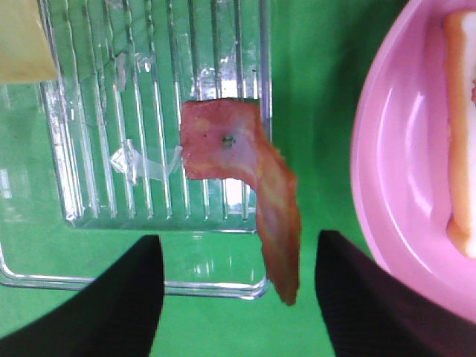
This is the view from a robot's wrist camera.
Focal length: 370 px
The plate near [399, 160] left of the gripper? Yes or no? no
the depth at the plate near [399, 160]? 0.174 m
